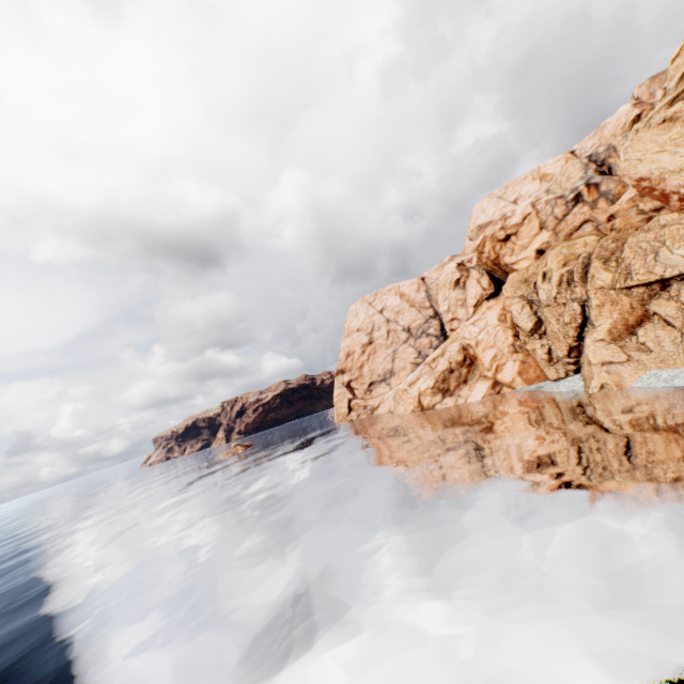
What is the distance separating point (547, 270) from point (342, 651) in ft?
131

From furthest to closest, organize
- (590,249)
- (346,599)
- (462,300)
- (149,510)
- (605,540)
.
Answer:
(462,300) > (149,510) > (590,249) > (346,599) > (605,540)

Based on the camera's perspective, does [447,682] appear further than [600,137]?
No

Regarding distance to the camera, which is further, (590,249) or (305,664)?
(590,249)

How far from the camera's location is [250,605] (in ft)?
49.0

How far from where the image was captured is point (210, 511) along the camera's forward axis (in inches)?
1332

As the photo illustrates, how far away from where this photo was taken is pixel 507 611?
10109 millimetres

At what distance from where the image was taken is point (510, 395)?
4141cm

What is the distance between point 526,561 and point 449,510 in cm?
585

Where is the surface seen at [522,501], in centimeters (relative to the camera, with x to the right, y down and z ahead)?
(847, 751, 1608)

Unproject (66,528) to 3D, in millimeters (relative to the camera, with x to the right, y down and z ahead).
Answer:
(-42095, 28527, 52312)

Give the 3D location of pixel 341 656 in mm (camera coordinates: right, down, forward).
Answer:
(-16, 9670, 10508)

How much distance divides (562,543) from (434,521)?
6.06 metres

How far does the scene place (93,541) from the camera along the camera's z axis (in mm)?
37812

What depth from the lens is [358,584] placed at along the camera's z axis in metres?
13.9

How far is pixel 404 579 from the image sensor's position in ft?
43.4

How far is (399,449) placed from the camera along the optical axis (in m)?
33.5

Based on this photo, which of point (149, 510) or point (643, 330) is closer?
point (643, 330)

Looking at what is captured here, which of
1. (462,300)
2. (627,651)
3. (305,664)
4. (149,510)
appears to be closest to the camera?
(627,651)

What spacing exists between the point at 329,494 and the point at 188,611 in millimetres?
12378

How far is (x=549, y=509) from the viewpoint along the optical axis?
48.2 ft

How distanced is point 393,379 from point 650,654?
6849 centimetres

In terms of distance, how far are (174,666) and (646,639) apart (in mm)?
14893
